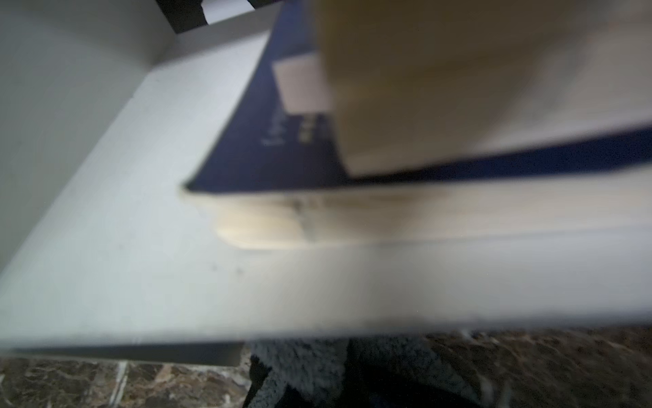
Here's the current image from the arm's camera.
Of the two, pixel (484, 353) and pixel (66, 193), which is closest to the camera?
pixel (66, 193)

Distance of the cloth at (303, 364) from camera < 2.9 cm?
no

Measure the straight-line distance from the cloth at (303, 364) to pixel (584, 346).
15.4 cm

